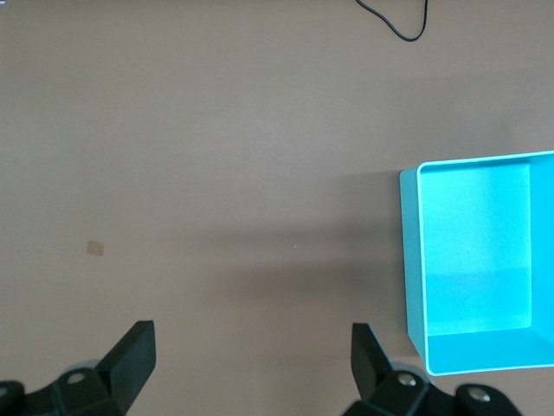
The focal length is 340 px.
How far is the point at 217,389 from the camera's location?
0.606 meters

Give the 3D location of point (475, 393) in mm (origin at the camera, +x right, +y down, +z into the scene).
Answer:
(57, 53, 96)

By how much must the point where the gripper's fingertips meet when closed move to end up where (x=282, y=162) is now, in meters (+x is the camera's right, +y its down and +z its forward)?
(0.017, -0.139, 0.405)

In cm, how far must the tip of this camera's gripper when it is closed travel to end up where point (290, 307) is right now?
44.3

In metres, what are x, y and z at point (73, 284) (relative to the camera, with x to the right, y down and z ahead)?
(-0.366, 0.134, 0.590)

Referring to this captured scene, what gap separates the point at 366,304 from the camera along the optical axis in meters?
0.590

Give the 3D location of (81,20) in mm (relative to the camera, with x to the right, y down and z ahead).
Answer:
(-327, -313, 549)

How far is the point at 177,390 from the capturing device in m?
0.607

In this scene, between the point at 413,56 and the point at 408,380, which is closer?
the point at 408,380

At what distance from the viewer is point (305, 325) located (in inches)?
23.39

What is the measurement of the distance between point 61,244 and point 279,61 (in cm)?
49.3

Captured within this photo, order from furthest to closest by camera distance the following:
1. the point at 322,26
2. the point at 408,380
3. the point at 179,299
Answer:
the point at 179,299 → the point at 322,26 → the point at 408,380

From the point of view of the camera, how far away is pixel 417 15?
54.6 cm

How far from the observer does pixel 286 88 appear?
55.8cm

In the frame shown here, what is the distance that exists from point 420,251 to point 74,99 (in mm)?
612

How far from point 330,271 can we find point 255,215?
16.3cm

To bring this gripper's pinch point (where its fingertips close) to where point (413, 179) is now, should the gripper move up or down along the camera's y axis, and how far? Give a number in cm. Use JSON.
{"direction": "up", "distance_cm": 10.4}

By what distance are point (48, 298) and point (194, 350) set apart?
276 mm

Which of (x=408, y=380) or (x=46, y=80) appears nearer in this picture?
(x=408, y=380)

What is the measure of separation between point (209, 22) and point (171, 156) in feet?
0.749

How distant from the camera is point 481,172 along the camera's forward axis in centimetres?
56.7

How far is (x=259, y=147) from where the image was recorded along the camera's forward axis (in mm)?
567

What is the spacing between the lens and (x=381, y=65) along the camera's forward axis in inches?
21.79

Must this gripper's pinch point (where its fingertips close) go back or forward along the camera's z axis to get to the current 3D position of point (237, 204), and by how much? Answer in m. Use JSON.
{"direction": "forward", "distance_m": 0.412}

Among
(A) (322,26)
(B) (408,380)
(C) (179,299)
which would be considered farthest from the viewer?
(C) (179,299)

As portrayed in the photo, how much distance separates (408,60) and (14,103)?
0.667 metres
